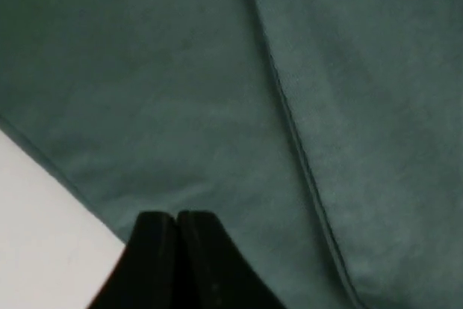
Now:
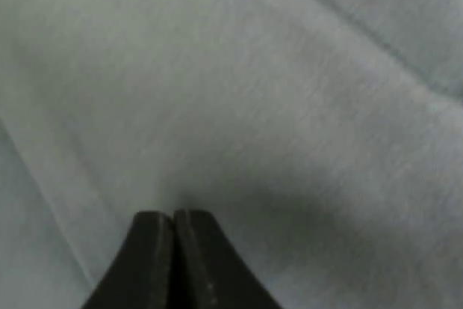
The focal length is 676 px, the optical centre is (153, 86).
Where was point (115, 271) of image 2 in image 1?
on the gripper
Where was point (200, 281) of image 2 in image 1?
on the gripper
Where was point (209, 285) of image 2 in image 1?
on the gripper
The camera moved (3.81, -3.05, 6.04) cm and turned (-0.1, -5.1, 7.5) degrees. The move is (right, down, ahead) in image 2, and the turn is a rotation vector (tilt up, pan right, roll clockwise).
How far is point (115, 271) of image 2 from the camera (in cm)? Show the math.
In image 1: it moves with the camera, so can't triangulate
Depth by eye ≈ 9.3 cm
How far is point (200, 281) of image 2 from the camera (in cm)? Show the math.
In image 1: it moves with the camera, so can't triangulate
Depth by eye ≈ 9.0 cm
